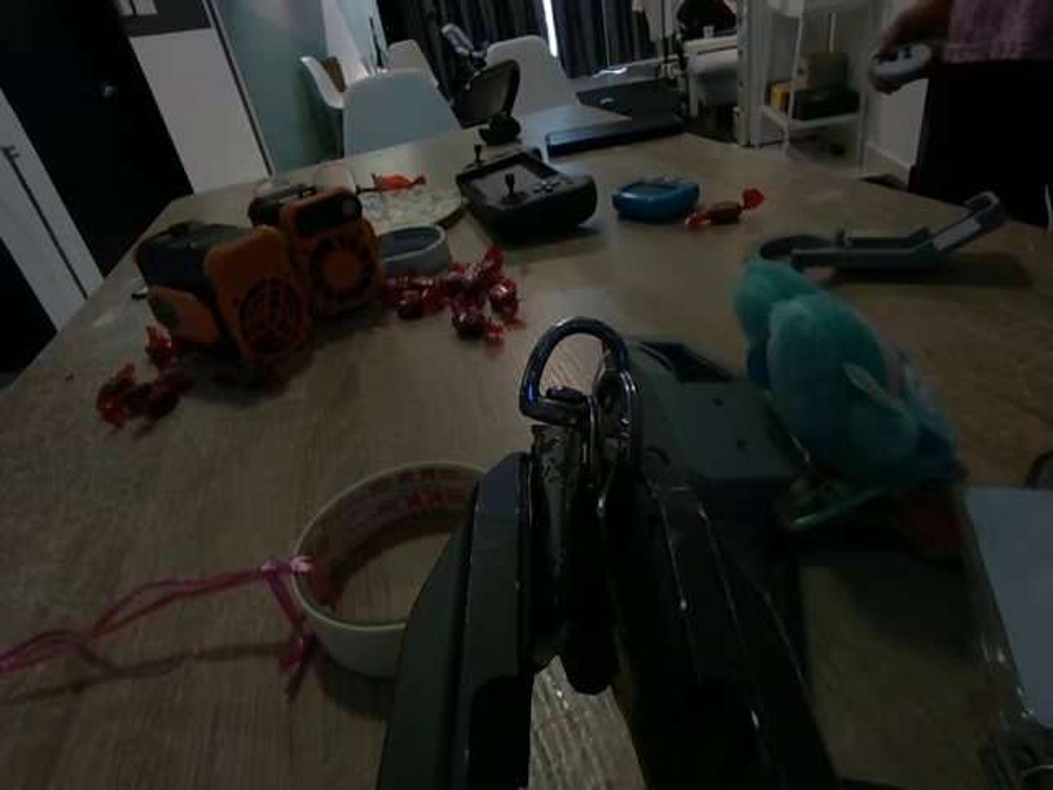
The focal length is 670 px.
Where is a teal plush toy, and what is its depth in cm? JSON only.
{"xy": [849, 395], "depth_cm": 19.0}
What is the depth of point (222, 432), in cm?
35.4
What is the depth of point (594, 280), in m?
0.444
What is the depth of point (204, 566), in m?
0.264
